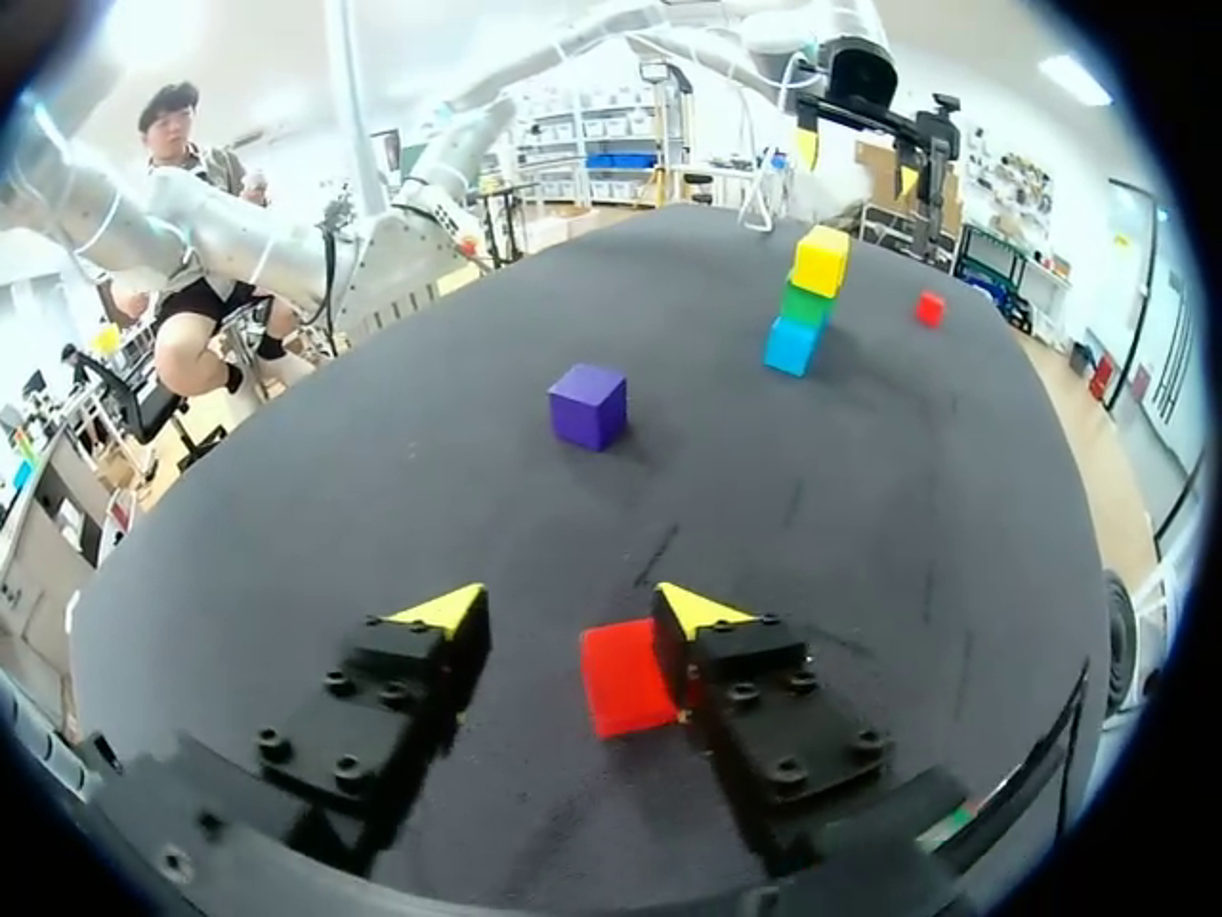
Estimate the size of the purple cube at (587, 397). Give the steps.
Actual size ≈ 4.2 cm
Edge pixels: (587, 365), (587, 447)
Size in pixels = 447 - 365 = 82 px
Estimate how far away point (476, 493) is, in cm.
19.2
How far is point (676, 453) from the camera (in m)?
0.20
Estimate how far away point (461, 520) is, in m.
0.18
